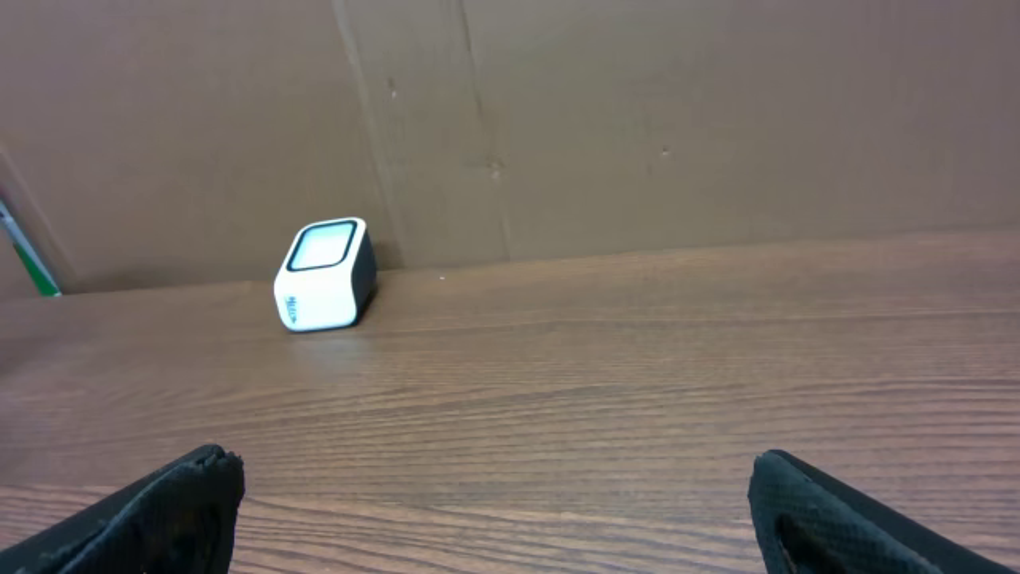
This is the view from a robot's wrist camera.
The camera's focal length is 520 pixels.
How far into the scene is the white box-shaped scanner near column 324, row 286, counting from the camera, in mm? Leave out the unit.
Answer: 549
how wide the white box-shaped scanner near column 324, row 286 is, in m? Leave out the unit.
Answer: 0.112
